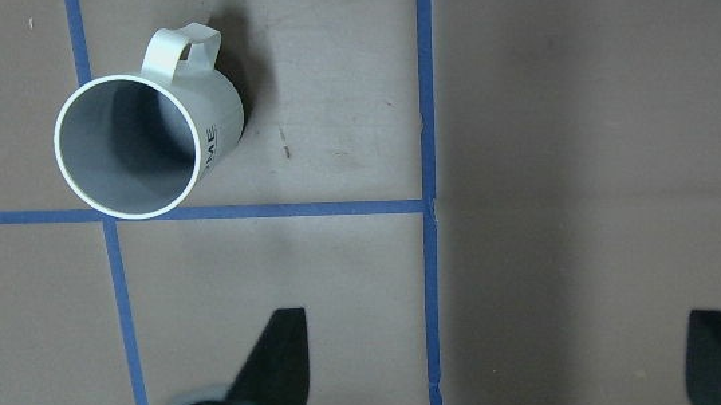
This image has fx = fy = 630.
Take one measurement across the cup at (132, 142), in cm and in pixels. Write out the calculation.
Physical span ~ 11.6 cm
Edges: (71, 188), (224, 76)
Span in pixels = sqrt((224 - 71)**2 + (188 - 76)**2) = 190 px
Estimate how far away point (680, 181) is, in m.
0.460
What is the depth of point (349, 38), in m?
0.432
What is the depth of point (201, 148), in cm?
36.2
